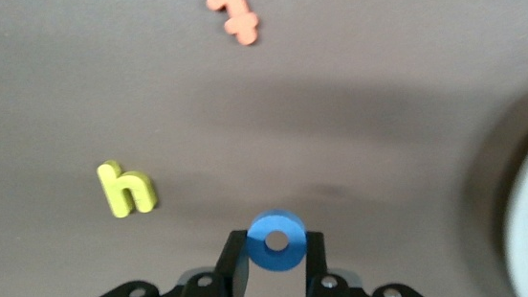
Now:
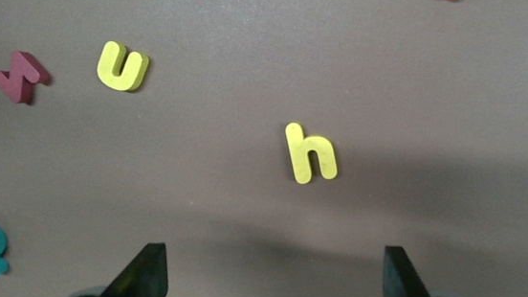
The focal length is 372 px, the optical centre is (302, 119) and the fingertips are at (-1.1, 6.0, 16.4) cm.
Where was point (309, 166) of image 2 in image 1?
[126, 203]
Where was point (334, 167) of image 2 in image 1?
[149, 201]
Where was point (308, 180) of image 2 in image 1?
[126, 214]
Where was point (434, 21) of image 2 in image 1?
[231, 65]
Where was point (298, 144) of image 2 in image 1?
[112, 183]
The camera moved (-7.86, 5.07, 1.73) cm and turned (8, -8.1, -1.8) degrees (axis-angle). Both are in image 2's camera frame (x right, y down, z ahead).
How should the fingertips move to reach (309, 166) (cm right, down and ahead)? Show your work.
Same point in image 1: (126, 203)
Lens distortion: small
Corrected for the turn = (126, 203) rotated by (-8, 8.1, 1.8) degrees = (178, 249)
Shift in x = 178 - 309 = -131 px
Pixels from centre = 178 - 302 = -124 px
Depth = (focal length * move right - pixels from centre * move ahead) / shift = (372 * (-7.86) - (-124) * 1.73) / (-131) = (-2923.92 - (-214.52)) / (-131) = -2709.4 / (-131) = 20.7 cm
Right of the camera = (x - centre x) * depth / focal length = (309 - 302) * 20.7 / 372 = 0.4 cm
Down from the camera = (y - centre y) * depth / focal length = (166 - 119) * 20.7 / 372 = 2.6 cm
Offset = (right, down, depth) - fingertips = (0.4, 2.6, 20.7) - (-1.1, 6.0, 16.4) = (1.5, -3.4, 4.3) cm
Between the fingers? no
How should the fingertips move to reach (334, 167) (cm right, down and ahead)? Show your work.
Same point in image 1: (149, 201)
Lens distortion: small
Corrected for the turn = (149, 201) rotated by (-8, 8.1, 1.8) degrees = (200, 248)
Shift in x = 200 - 334 = -134 px
Pixels from centre = 200 - 302 = -102 px
Depth = (focal length * move right - pixels from centre * move ahead) / shift = (372 * (-7.86) - (-102) * 1.73) / (-134) = (-2923.92 - (-176.46)) / (-134) = -2747.46 / (-134) = 20.5 cm
Right of the camera = (x - centre x) * depth / focal length = (334 - 302) * 20.5 / 372 = 1.8 cm
Down from the camera = (y - centre y) * depth / focal length = (167 - 119) * 20.5 / 372 = 2.6 cm
Offset = (right, down, depth) - fingertips = (1.8, 2.6, 20.5) - (-1.1, 6.0, 16.4) = (2.9, -3.4, 4.1) cm
Between the fingers? no
